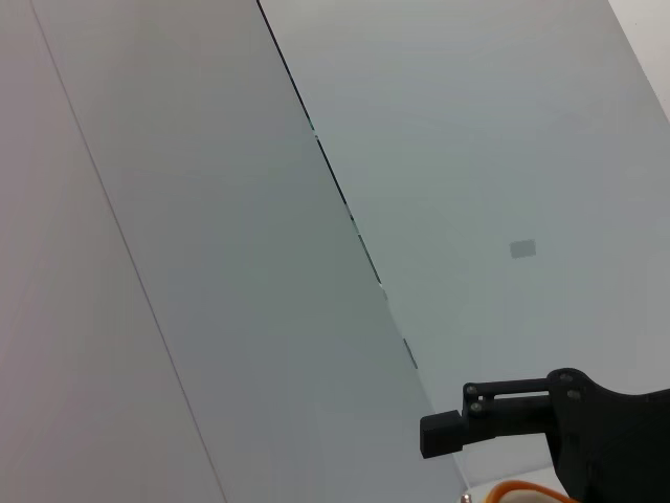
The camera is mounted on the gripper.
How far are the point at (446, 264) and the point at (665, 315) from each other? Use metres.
0.260 m
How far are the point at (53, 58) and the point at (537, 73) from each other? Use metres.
0.541 m
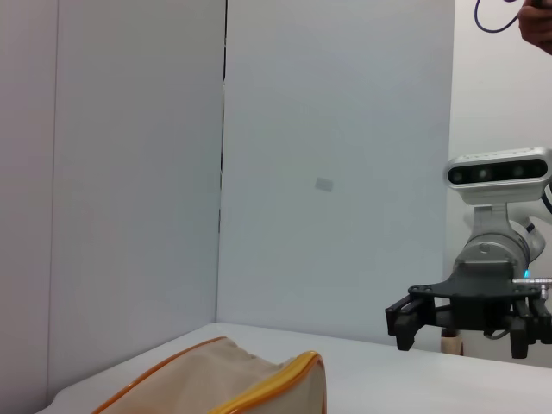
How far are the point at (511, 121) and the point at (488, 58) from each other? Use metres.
0.177 m
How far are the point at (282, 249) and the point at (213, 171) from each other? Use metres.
0.188 m
